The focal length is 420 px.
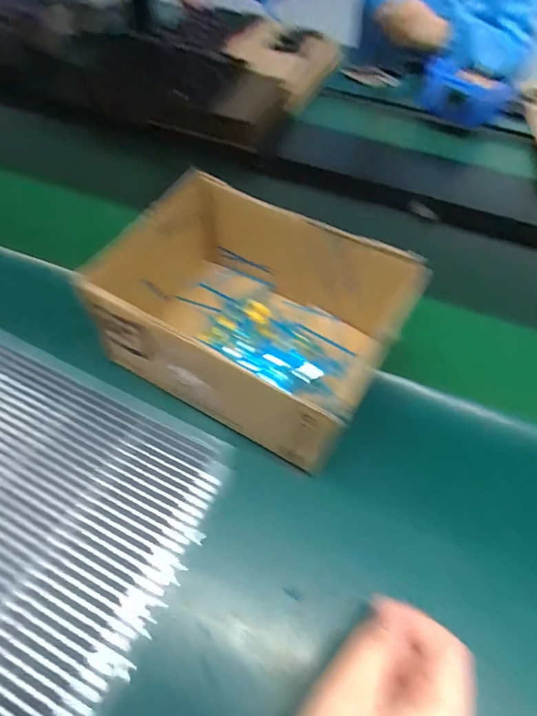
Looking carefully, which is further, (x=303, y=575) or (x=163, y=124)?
(x=163, y=124)

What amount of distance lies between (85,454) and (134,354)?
0.084m

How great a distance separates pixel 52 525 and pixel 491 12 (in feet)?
4.393

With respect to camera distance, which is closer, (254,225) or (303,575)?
(303,575)

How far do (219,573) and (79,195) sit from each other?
1.662 ft

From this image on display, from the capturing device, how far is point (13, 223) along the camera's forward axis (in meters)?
0.600

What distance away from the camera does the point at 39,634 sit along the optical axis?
0.246m

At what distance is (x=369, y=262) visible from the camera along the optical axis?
0.290 m

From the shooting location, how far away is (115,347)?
324 mm

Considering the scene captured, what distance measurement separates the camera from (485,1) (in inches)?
37.71

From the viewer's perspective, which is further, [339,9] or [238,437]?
[339,9]

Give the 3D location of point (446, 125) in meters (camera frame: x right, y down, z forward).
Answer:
(0.347, -0.453, 0.810)

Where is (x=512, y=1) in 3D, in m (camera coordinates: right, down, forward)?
(0.567, -0.828, 0.965)

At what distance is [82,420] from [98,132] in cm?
63.3

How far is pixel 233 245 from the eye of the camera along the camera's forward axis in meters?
0.369

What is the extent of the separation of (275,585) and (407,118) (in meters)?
0.845

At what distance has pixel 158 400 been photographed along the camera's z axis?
0.343 meters

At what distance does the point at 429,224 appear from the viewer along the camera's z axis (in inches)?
23.19

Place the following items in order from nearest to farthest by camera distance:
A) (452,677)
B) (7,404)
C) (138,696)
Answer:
(452,677) < (138,696) < (7,404)

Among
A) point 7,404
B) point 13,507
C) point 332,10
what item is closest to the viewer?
point 13,507

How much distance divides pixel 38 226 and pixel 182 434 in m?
0.455

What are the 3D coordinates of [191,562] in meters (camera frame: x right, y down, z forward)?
(-0.051, 0.137, 0.278)

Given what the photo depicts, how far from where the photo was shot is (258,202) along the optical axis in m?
0.322
